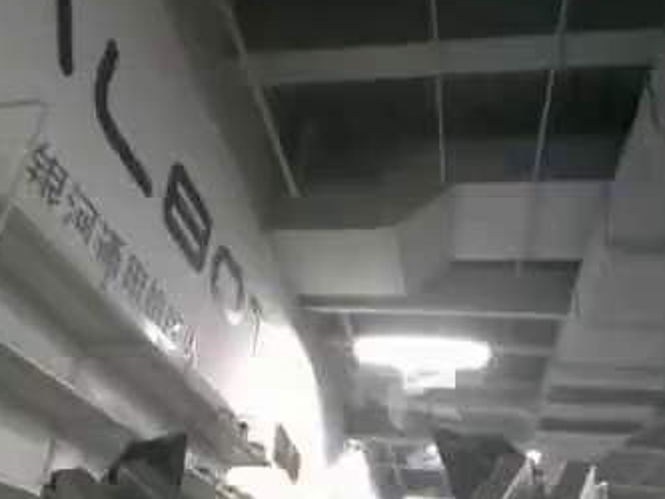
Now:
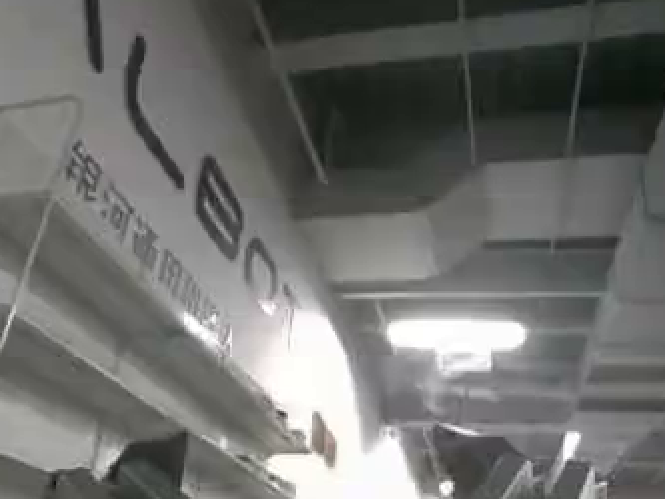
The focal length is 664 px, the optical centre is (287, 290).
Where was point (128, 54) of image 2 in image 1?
[100, 58]
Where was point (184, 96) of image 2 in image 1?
[156, 104]
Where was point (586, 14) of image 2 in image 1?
[554, 44]
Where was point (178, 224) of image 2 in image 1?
[145, 231]
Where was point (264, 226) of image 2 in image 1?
[233, 236]
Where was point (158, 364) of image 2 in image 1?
[118, 372]
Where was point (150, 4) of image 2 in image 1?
[125, 11]
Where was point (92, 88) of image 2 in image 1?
[60, 92]
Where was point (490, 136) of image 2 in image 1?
[460, 158]
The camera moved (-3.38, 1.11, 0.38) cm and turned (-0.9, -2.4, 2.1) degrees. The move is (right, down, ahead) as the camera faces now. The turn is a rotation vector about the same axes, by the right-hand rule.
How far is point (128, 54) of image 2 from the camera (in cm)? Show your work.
Same point in image 1: (100, 58)
Lens distortion: small
Corrected for the turn = (100, 58) rotated by (0.9, 2.4, -2.1) degrees = (120, 55)
Disparity in x = 120 − 128 = -8 px, too small to triangulate
Estimated depth ≈ 277.2 cm
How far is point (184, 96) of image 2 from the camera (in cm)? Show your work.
Same point in image 1: (156, 104)
Lens distortion: small
Corrected for the turn = (156, 104) rotated by (0.9, 2.4, -2.1) degrees = (177, 99)
Disparity in x = 177 − 184 = -7 px, too small to triangulate
Estimated depth ≈ 324.4 cm
